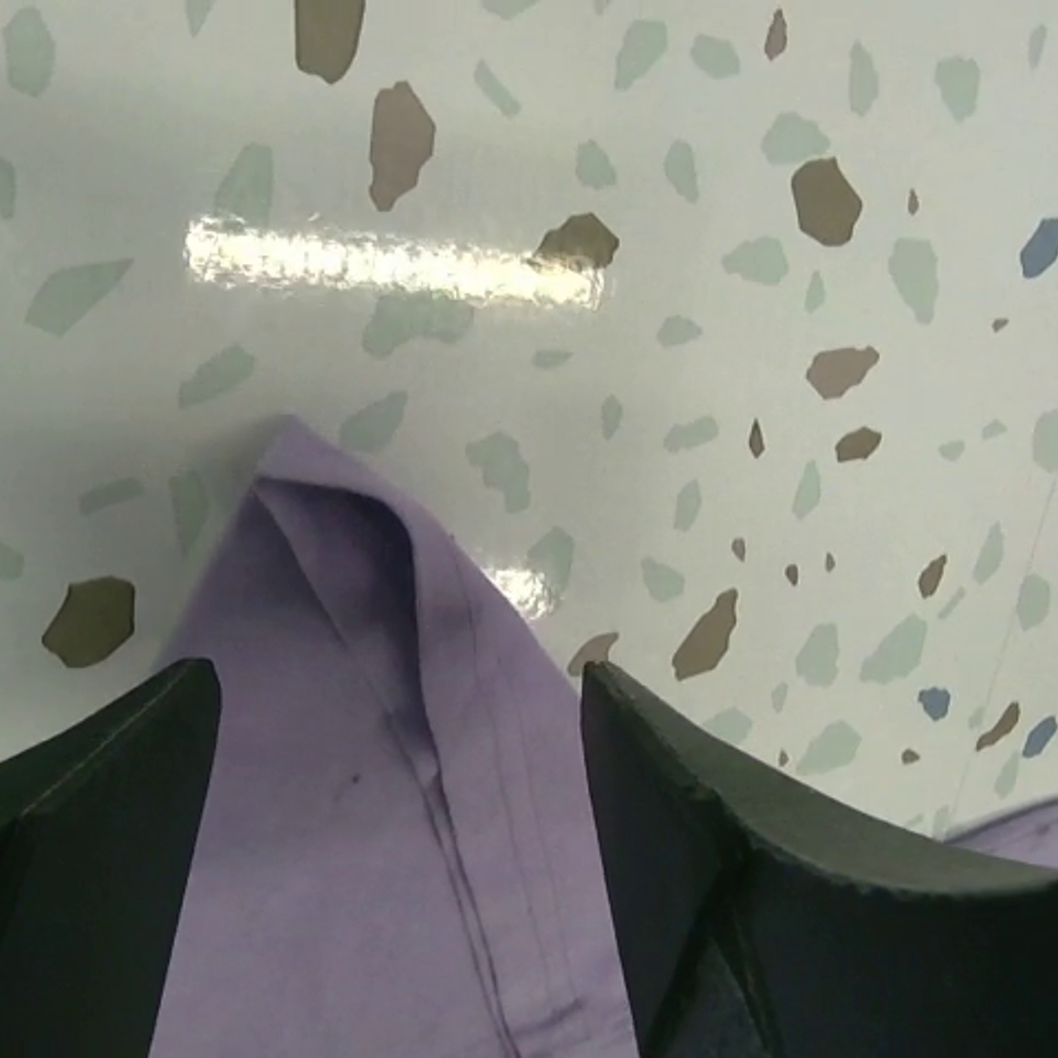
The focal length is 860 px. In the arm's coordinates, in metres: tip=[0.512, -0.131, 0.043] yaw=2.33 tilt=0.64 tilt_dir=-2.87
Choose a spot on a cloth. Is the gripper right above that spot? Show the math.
Cloth: at (397, 891)
Where the gripper would land: (355, 619)
Gap right in the picture ≈ 0.010 m
Gap up in the picture ≈ -0.071 m
Picture right, in the arm's axes = (cos(yaw), sin(yaw)) = (cos(2.33), sin(2.33)) = (-0.688, 0.725)
Picture up, in the arm's axes = (-sin(yaw), cos(yaw)) = (-0.725, -0.688)
Move = gap right · picture right + gap up · picture up = 0.010 · (-0.688, 0.725) + (-0.071) · (-0.725, -0.688) = (0.045, 0.056) m
New position = tip + move = (0.512, -0.131) + (0.045, 0.056) = (0.557, -0.075) m
Length of the move = √(0.045² + 0.056²) = 0.072 m
Lined up (within 0.02 m)? 0.072 ≥ 0.02, so no
